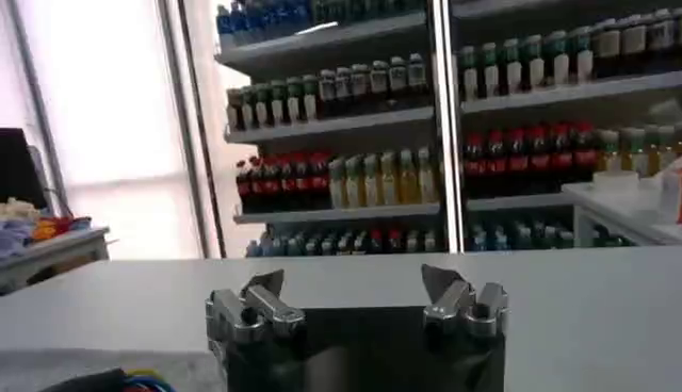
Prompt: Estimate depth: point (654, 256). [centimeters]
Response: 50.0 centimeters

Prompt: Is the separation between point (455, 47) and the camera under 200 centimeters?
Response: Yes

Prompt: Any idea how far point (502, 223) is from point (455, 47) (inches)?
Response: 28.4 inches

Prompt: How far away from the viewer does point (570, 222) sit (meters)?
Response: 1.308 meters

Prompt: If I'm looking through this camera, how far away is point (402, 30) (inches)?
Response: 52.8 inches

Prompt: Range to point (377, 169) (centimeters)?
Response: 140.8 centimeters

